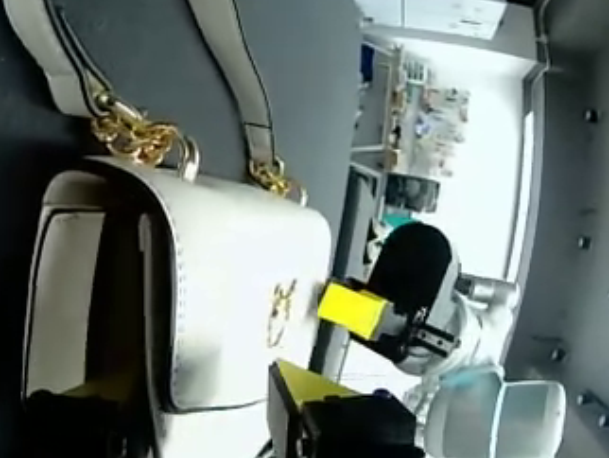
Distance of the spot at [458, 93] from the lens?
approx. 191.0 inches
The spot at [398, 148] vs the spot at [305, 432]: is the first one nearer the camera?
no
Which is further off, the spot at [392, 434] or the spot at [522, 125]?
the spot at [522, 125]
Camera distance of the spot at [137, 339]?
approx. 3.7 inches
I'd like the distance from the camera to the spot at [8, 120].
approx. 3.1 inches
